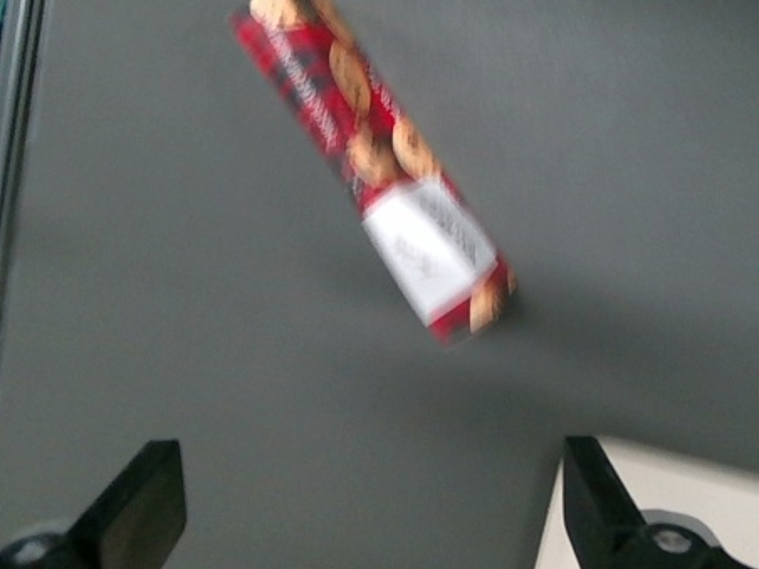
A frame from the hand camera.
Right now, the tray near column 748, row 542 is 37.6 cm from the gripper tips.
